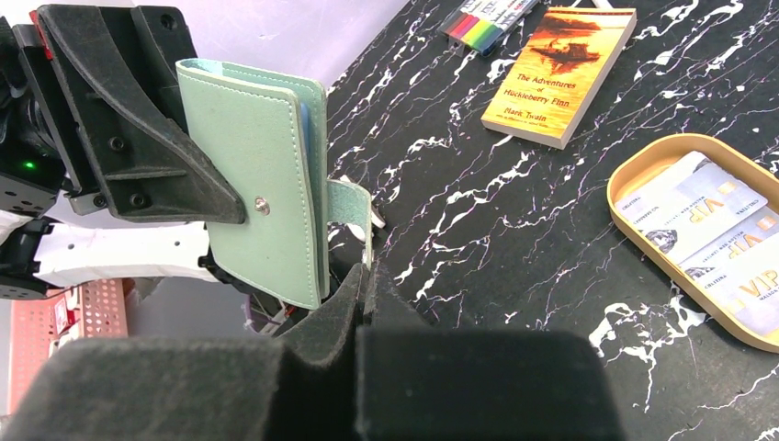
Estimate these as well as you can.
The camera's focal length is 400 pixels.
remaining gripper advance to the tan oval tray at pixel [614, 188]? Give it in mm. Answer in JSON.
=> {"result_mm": 178}
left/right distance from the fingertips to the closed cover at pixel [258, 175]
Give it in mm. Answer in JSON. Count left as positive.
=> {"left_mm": 46}
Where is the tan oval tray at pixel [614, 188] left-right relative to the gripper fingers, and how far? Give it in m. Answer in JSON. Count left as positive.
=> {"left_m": -0.220}
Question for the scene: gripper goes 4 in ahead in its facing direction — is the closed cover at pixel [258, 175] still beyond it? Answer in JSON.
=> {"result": false}
